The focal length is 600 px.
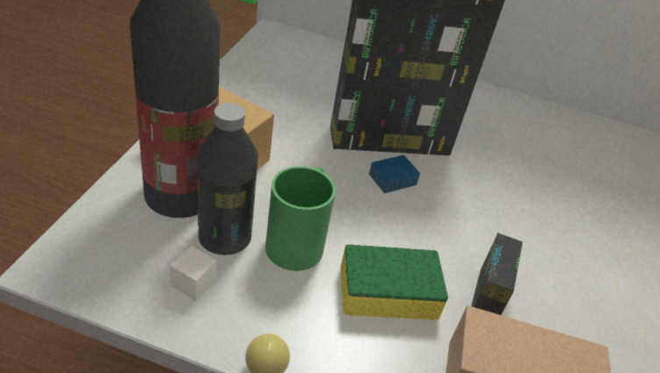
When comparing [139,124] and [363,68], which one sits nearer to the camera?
[139,124]

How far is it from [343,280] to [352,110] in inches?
10.16

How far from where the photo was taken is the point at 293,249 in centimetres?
66.1

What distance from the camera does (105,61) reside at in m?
2.146

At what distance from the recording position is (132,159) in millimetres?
786

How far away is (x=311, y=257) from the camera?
2.224 ft

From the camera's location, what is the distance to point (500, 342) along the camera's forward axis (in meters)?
0.570

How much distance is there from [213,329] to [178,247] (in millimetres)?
118

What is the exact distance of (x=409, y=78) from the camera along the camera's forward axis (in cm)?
79.1

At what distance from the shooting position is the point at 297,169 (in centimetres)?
66.9

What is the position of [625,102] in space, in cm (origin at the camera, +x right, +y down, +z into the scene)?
(49.7, -14.2, 101.0)

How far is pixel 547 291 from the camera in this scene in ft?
2.349

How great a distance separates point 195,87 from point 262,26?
0.535 m

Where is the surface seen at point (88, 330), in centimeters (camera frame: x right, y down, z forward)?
(-24.5, 14.6, 61.0)

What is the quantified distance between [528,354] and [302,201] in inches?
11.55

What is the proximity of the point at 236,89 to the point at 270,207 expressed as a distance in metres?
0.347

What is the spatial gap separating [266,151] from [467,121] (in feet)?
1.154

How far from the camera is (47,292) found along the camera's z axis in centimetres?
61.7

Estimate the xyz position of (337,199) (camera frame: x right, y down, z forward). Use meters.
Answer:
(0.010, 0.017, 0.784)
